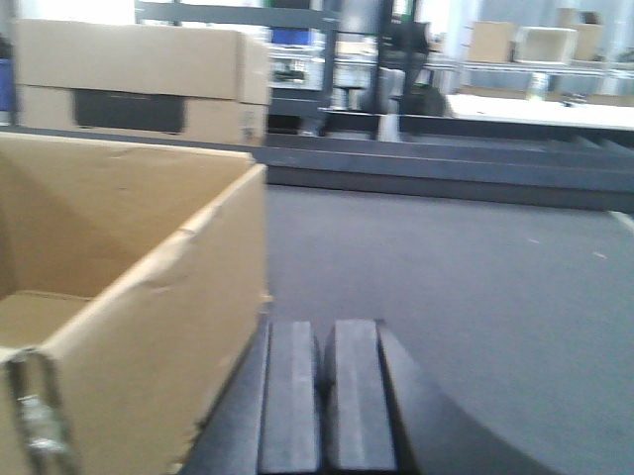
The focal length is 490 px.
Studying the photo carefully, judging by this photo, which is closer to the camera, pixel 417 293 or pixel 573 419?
pixel 573 419

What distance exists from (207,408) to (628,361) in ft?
1.44

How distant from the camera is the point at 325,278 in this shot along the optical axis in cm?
67.1

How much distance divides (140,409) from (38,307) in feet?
1.13

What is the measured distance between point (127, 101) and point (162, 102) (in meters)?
0.08

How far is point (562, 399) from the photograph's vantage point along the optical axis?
0.47m

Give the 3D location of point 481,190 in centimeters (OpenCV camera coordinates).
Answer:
(32.2, -6.1, 95.7)

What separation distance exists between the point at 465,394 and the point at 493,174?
1.850 feet

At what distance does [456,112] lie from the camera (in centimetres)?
199.2

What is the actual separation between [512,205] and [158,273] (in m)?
0.81

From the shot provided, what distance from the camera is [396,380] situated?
0.281ft

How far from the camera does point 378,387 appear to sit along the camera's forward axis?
0.281 feet

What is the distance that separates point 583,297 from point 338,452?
672 millimetres

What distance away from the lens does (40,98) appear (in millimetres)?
1082

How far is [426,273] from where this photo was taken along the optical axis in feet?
2.27

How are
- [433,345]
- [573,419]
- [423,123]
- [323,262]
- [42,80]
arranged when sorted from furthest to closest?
[423,123], [42,80], [323,262], [433,345], [573,419]

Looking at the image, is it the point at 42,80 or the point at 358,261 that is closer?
the point at 358,261

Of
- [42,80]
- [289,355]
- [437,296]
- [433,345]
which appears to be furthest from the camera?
[42,80]

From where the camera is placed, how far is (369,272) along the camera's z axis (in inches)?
27.13

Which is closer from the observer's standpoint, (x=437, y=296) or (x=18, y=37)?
(x=437, y=296)

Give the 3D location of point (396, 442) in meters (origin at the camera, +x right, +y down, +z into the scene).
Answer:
(0.012, 0.033, 0.073)

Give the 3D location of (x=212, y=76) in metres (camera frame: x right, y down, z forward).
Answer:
(-0.212, -0.297, 1.006)

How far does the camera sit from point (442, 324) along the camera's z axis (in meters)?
0.58
